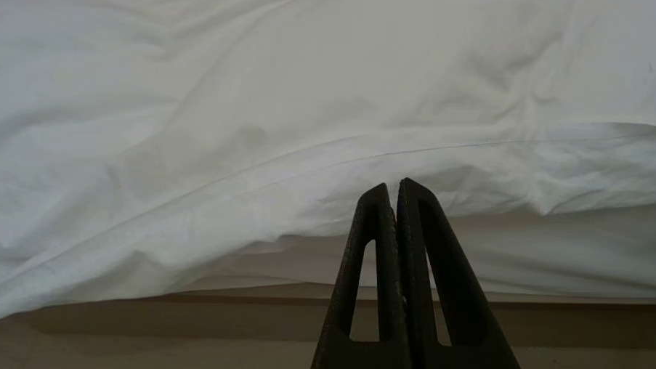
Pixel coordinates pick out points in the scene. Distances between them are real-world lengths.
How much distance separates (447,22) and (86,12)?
0.299m

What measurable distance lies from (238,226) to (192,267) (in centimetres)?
4.7

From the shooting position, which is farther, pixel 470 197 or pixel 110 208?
pixel 110 208

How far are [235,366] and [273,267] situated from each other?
1.716 ft

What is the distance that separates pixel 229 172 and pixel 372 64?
11.1cm

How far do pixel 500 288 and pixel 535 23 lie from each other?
29.0cm

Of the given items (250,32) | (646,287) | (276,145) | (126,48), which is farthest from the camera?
(646,287)

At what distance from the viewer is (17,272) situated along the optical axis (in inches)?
14.12

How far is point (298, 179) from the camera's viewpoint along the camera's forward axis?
0.911 ft

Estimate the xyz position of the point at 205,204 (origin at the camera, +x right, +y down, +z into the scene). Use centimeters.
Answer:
(-7.6, 1.3, 29.9)

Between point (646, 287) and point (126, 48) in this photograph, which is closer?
point (126, 48)

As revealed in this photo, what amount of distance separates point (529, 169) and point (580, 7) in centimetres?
12.6

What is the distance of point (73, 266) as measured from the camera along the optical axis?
0.337 m

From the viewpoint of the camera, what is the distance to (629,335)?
798mm

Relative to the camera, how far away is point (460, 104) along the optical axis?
0.294m

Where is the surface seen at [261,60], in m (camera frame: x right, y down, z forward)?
(-0.043, -0.079, 0.314)

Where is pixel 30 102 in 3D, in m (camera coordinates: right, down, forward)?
(-0.232, -0.063, 0.384)

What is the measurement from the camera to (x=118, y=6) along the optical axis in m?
0.418

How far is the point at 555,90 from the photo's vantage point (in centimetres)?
32.2

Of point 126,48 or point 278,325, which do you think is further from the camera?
point 278,325

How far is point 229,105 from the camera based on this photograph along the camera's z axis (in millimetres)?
305

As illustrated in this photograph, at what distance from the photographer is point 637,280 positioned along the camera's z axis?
0.468 metres

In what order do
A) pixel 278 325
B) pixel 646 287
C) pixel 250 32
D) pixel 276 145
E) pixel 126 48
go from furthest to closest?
pixel 278 325, pixel 646 287, pixel 126 48, pixel 250 32, pixel 276 145
